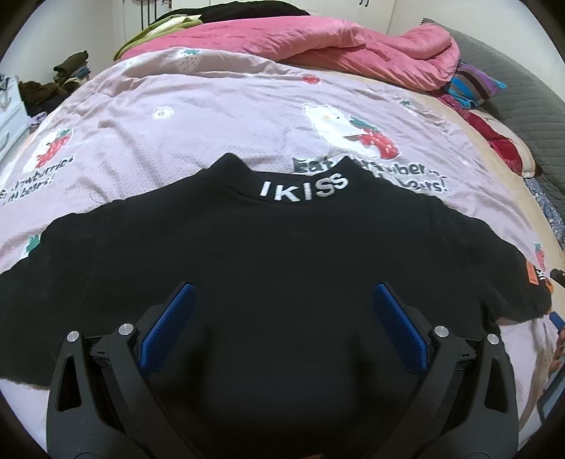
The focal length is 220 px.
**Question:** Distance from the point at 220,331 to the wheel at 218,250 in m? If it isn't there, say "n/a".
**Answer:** n/a

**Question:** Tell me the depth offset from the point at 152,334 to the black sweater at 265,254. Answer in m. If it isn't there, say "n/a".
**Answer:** 0.095 meters

